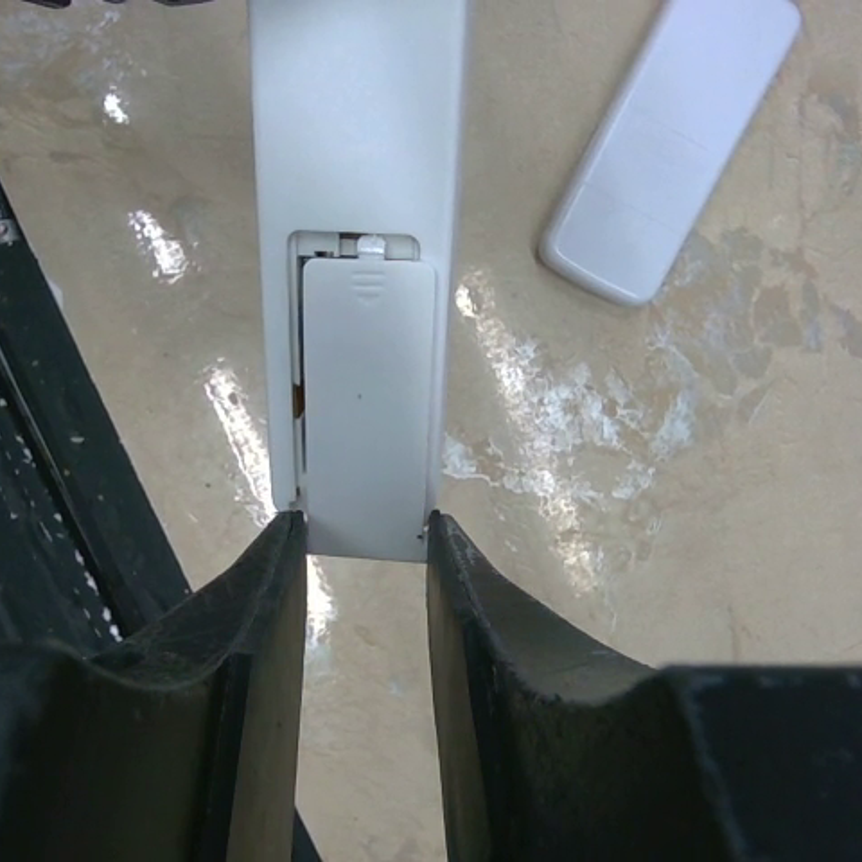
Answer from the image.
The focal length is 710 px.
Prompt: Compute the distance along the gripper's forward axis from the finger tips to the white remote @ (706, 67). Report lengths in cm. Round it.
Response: Approximately 21 centimeters.

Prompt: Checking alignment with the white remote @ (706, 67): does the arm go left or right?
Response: I'm going with right.

